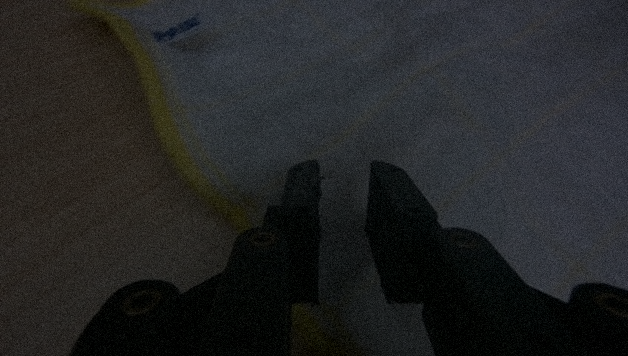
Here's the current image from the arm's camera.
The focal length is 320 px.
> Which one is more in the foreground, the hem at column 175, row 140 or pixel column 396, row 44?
The hem at column 175, row 140
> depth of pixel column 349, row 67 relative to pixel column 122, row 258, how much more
Approximately 0.035 m
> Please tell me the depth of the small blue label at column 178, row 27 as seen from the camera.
Approximately 0.153 m
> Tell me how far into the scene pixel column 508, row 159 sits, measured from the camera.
Approximately 0.130 m
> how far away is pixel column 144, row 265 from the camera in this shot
Approximately 0.107 m
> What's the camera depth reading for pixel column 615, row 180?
Approximately 0.127 m
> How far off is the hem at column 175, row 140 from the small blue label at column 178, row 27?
Approximately 0.076 m
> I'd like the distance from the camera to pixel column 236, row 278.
Approximately 0.060 m
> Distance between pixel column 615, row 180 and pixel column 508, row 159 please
Approximately 0.042 m
